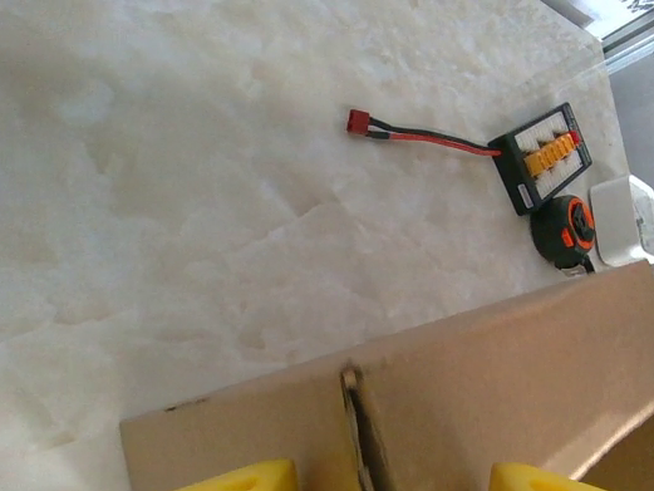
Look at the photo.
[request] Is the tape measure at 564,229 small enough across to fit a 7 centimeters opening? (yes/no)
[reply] yes
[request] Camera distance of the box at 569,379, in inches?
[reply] 5.5 inches, roughly.
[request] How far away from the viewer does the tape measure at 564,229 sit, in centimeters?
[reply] It's 40.3 centimeters away.
